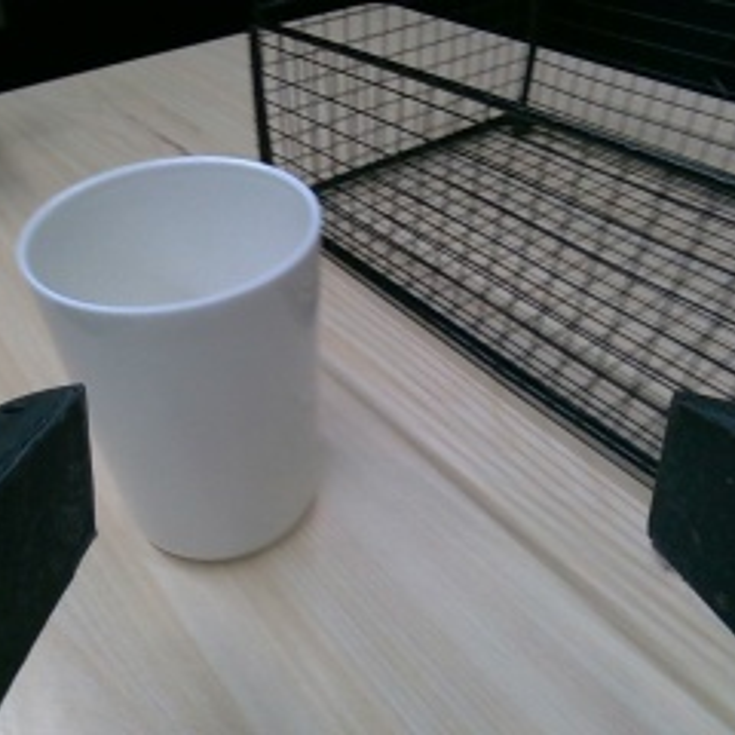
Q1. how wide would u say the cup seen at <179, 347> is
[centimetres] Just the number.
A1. 6

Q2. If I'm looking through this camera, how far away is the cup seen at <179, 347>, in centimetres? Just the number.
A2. 14

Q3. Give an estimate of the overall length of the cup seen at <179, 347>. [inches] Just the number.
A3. 5

